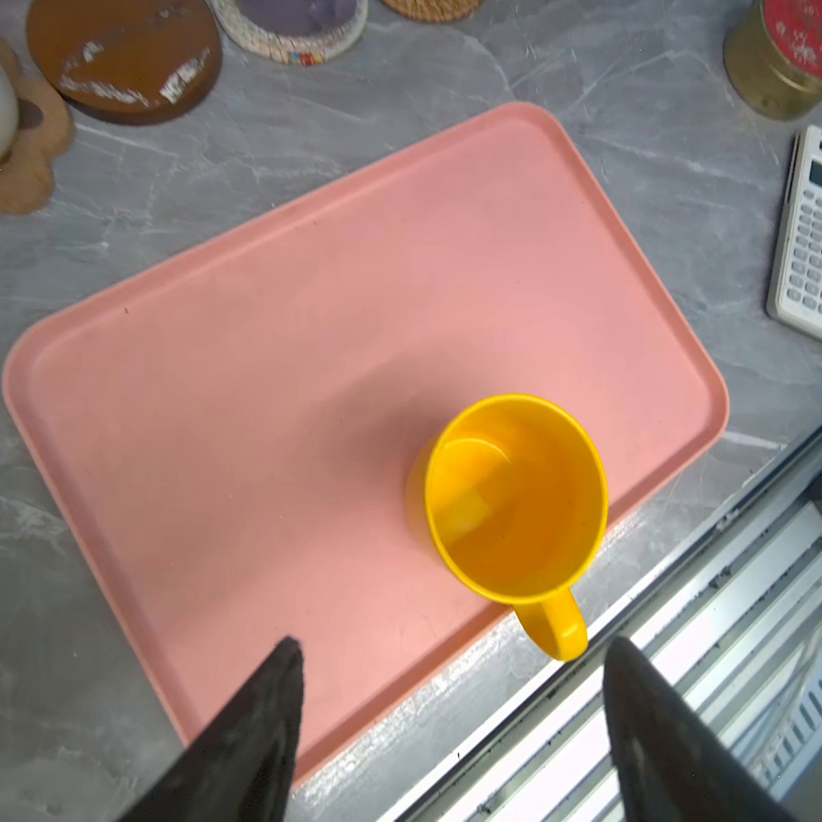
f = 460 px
Query: Give the straight-line distance between the tray located at (231,401) and the tool tip. Use centimetres.
Result: Close to 22.8 cm.
Query: Find the left/right offset of the brown wooden disc located at (126,55) relative to the tips of the gripper. Use centimetres.
Result: 20.3 cm left or so.
Query: In the wrist cam, what up/down offset separates the end effector's pointing axis from the brown wooden disc located at (126,55), in centimetres?
Result: 14.0 cm up.
Query: If we only count the gripper's forward direction, how far is the brown wooden disc located at (126,55) from the fingertips, in centimetres?
Result: Estimated 29.4 cm.
